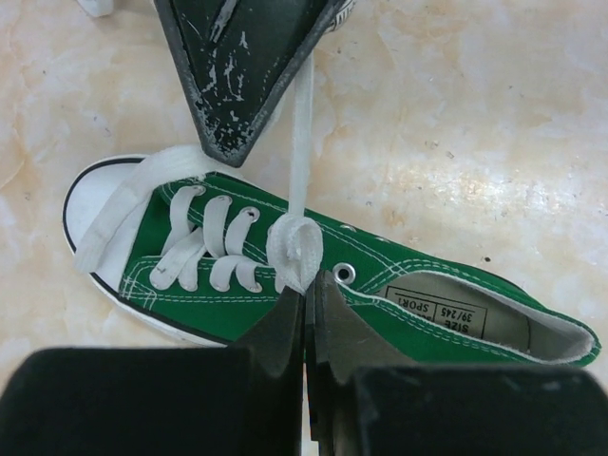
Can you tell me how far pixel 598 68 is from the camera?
0.23 meters

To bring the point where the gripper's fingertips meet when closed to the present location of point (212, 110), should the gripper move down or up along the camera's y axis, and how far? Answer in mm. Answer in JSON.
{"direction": "up", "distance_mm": 53}

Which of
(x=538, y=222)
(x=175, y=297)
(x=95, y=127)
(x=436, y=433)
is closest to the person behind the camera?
(x=436, y=433)

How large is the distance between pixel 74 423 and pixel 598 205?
26.4cm

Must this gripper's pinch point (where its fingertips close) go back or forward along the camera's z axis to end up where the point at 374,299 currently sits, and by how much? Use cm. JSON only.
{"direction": "forward", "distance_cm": 1.9}

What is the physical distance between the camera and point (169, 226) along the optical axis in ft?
0.67

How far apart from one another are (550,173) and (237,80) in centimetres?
19.6

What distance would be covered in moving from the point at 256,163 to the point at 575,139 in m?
0.19

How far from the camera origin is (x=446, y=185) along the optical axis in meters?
0.23

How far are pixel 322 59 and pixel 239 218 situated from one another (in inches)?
5.21

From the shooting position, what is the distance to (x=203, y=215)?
188 mm

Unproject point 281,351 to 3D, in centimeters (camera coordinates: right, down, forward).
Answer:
(-0.4, 2.4, 7.9)

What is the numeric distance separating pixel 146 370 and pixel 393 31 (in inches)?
10.61

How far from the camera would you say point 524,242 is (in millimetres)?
224

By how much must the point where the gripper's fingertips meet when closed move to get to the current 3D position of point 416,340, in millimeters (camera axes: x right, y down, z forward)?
(44, 28, 22)

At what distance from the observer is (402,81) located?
9.82 inches

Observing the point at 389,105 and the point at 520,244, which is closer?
the point at 520,244

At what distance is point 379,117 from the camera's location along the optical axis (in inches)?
9.73

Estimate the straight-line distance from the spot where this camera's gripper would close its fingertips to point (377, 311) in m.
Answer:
0.04

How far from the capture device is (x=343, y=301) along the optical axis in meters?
0.12

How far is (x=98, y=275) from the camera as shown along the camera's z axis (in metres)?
0.22

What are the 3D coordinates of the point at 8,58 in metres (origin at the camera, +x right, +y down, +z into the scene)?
(-0.208, -0.119, 0.289)

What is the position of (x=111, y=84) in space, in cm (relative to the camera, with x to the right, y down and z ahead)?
(-12.8, -9.6, 27.5)

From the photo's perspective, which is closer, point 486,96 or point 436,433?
point 436,433

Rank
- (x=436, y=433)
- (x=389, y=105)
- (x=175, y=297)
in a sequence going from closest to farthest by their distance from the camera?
(x=436, y=433) → (x=175, y=297) → (x=389, y=105)

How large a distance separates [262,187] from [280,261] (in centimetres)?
11.5

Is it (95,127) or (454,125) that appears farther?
(95,127)
